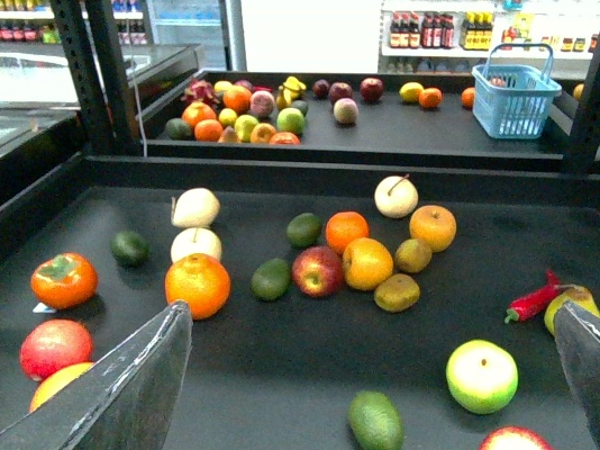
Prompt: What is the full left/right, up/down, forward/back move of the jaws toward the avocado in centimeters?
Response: 4.0cm to the right, 37.3cm down and 23.7cm forward in the gripper frame.

